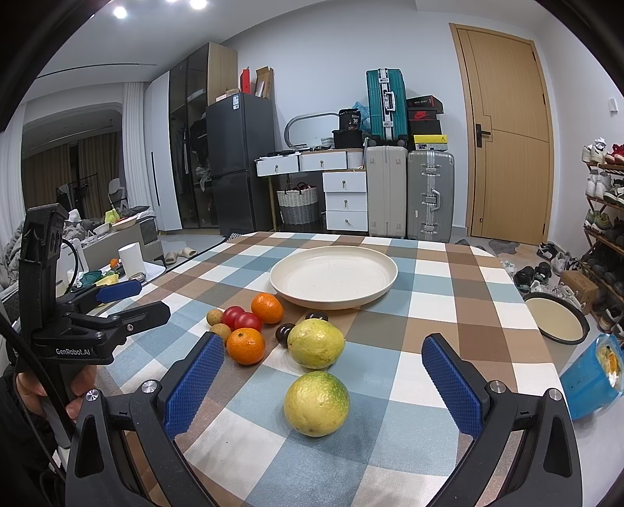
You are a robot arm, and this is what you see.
> Is the distance from the camera to the point at <285, 247> greater than the distance to the point at <351, 151>? Return a boolean.
false
> At what distance from the camera does the point at <268, 121> appear? I need it in cm.
203
> Depth reading at the point at <380, 231>? I need it in cm.
179
> What depth would a depth sensor at the camera report for the point at <211, 250>? I need it in cm.
58
> Need depth of the point at <346, 200> from the camera. I need it in cm.
179
